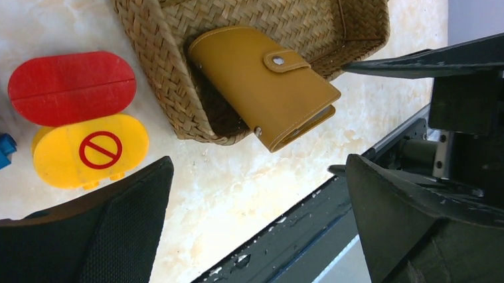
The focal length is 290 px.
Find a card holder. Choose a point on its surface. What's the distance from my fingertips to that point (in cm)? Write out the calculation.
Where the fingertips would meet: at (261, 161), depth ≈ 14.9 cm
Card holder: at (260, 87), depth ≈ 20.7 cm
Ahead = object depth - fingertip depth = 20.7 - 14.9 = 5.8 cm
Right of the fingertips ≈ 0.0 cm
Down from the fingertips ≈ -4.6 cm
Straight-line distance = sqrt(ahead^2 + right^2 + down^2) = sqrt(5.8^2 + 0.0^2 + (-4.6)^2) = 7.4 cm
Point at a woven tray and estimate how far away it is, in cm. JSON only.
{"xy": [294, 4], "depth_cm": 30.4}
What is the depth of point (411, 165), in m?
0.472
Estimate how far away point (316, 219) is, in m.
0.376
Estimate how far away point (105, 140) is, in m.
0.175
